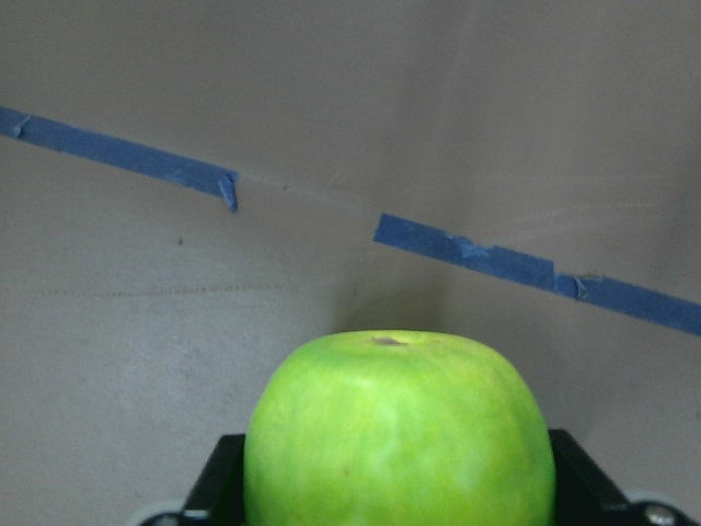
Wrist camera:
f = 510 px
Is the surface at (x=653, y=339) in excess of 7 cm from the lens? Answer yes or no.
yes
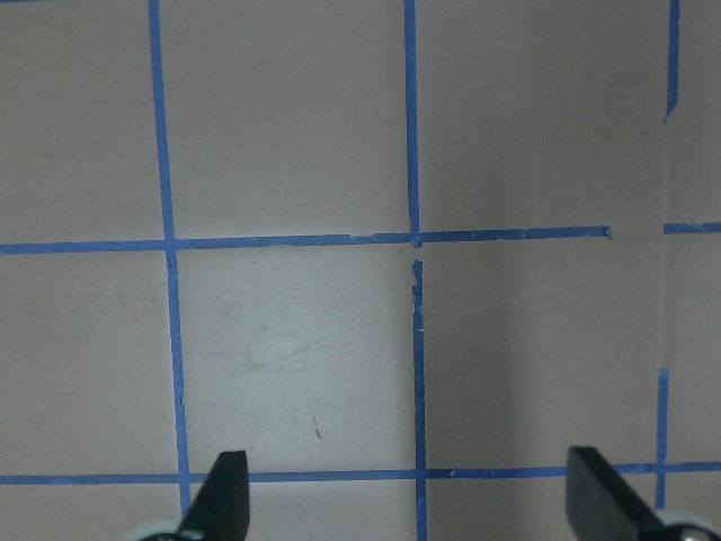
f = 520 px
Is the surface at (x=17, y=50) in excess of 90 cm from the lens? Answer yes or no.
no
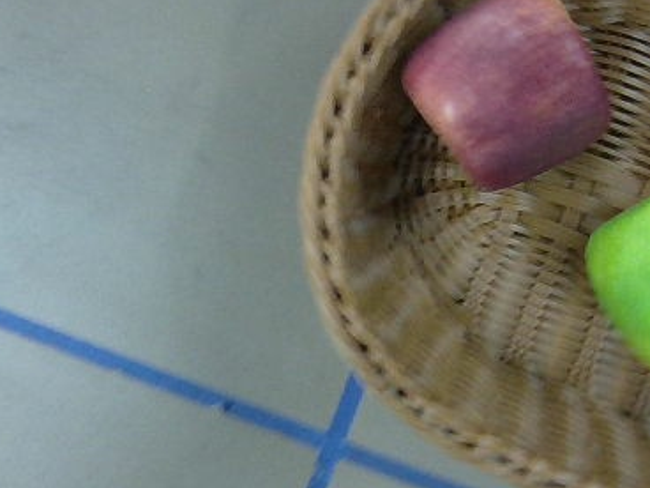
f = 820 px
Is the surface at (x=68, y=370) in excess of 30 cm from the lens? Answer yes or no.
yes
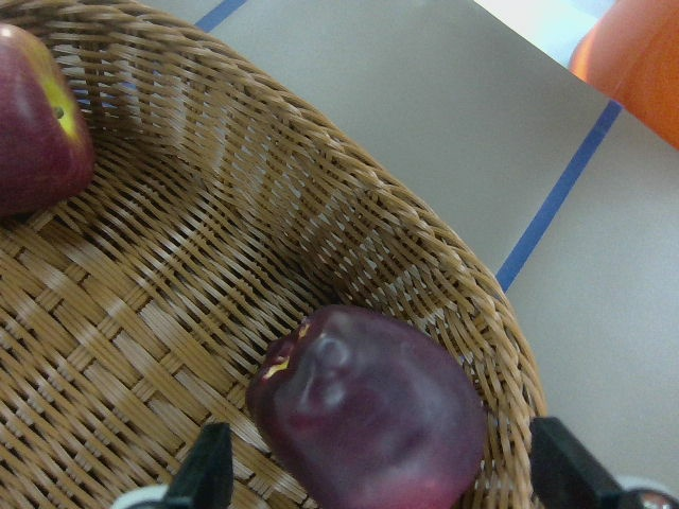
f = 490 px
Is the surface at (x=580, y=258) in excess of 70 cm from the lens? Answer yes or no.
no
